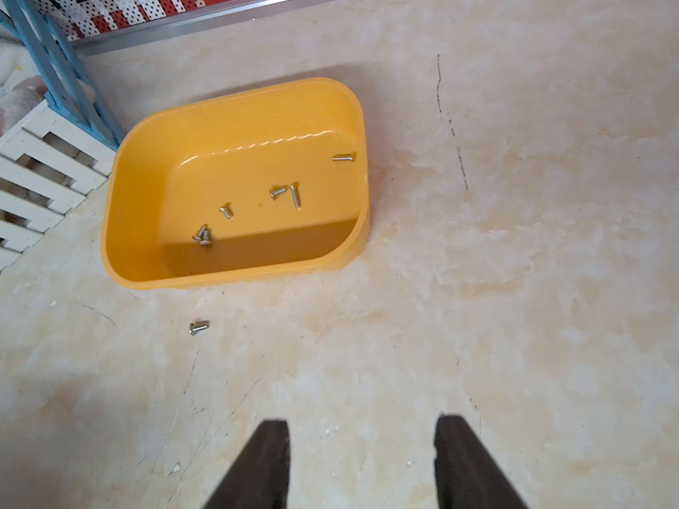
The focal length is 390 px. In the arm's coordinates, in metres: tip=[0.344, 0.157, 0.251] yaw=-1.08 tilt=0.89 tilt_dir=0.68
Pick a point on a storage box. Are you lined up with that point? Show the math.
Storage box: pixel (266, 120)
Where the gripper would land if lowered straight down: (425, 419)
Error right in the picture ≈ -0.137 m
Error up in the picture ≈ 0.255 m
Picture right, in the arm's axes = (cos(yaw), sin(yaw)) = (cos(-1.08), sin(-1.08)) = (0.471, -0.882)
Picture up, in the arm's axes = (-sin(yaw), cos(yaw)) = (0.882, 0.471)
Move = error right * picture right + error up * picture up = -0.137 * (0.471, -0.882) + 0.255 * (0.882, 0.471) = (0.160, 0.241) m
Target = tip + move = (0.344, 0.157) + (0.160, 0.241) = (0.504, 0.398) m
Distance to move = sqrt(0.160^2 + 0.241^2) = 0.289 m
Lined up (within 0.02 m)? 0.289 >= 0.02, so no
